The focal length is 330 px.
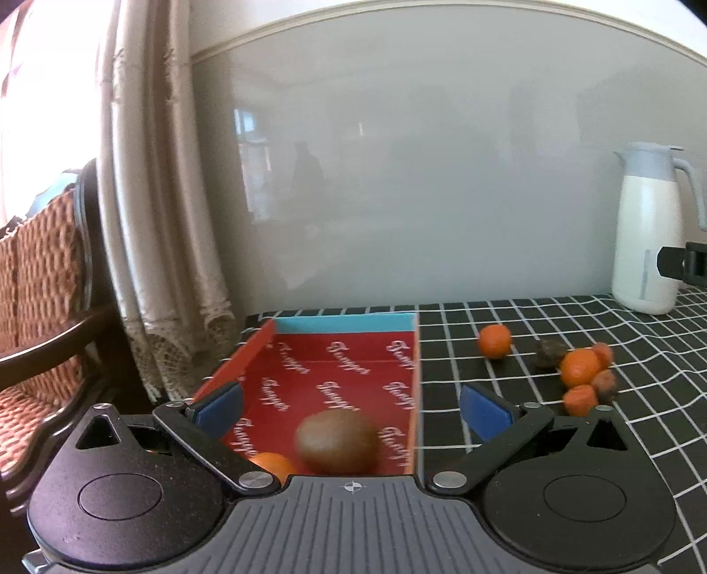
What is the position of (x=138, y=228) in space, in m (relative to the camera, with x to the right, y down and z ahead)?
(-0.348, -0.126, 0.441)

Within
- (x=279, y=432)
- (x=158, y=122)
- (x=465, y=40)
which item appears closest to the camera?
(x=279, y=432)

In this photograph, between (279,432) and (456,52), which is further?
(456,52)

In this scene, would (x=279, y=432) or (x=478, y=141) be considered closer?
(x=279, y=432)

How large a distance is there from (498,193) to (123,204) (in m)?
0.605

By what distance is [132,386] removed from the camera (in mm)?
553

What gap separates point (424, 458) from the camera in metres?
0.227

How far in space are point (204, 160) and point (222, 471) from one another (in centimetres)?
62.6

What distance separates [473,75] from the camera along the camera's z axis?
41.2cm

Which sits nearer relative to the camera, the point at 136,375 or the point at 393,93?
the point at 393,93

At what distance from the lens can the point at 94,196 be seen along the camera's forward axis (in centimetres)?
48.0

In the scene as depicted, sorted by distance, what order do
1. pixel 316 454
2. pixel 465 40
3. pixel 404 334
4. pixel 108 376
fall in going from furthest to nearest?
pixel 108 376, pixel 465 40, pixel 404 334, pixel 316 454

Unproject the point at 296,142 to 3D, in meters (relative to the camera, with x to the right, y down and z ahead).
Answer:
(-0.099, -0.277, 0.503)

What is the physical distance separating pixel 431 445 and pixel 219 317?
458mm

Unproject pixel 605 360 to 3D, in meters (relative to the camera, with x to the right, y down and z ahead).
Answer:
(0.254, 0.055, 0.262)

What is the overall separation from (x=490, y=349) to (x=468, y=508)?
306mm

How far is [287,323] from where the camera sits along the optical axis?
1.227 ft

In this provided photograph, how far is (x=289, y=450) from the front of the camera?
0.247 meters

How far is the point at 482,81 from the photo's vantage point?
41.3 cm

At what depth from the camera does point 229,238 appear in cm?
58.2

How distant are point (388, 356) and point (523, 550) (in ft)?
1.071

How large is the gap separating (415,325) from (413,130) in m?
0.334

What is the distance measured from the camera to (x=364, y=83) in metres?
0.450
